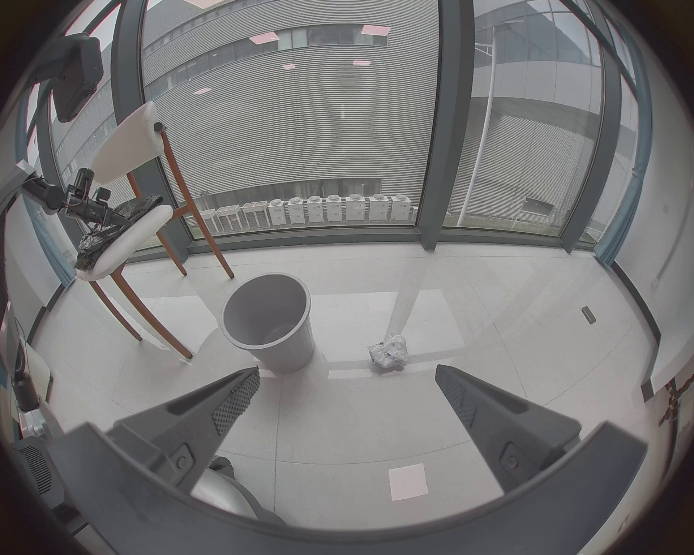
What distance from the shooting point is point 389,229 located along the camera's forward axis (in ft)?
3.286

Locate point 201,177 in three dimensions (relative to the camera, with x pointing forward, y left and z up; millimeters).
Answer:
(767, 764, 535)

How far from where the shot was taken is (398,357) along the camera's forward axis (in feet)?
1.772

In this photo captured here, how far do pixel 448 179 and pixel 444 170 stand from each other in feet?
0.156

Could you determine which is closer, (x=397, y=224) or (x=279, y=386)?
(x=279, y=386)

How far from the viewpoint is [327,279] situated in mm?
813

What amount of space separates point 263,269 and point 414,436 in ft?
2.925

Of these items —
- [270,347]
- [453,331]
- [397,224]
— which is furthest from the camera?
[397,224]

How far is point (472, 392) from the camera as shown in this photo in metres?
0.061

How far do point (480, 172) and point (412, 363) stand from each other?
3.423 feet

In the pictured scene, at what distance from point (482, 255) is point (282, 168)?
1180 millimetres

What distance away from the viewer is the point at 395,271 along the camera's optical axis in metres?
0.848

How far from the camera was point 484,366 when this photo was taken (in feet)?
1.691

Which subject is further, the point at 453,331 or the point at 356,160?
the point at 356,160

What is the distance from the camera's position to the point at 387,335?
2.065ft

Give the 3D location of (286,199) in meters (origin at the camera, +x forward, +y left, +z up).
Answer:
(0.900, 0.305, 0.411)

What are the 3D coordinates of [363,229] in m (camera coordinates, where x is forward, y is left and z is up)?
(1.001, -0.098, 0.267)

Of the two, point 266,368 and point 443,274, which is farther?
point 443,274

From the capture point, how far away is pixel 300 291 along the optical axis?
19.24 inches

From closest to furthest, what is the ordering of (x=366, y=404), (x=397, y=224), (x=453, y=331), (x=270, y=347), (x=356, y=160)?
(x=270, y=347) < (x=366, y=404) < (x=453, y=331) < (x=356, y=160) < (x=397, y=224)

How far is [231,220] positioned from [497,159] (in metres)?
1.537

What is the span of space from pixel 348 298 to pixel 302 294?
28.7cm

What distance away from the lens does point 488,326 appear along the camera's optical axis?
2.046 feet
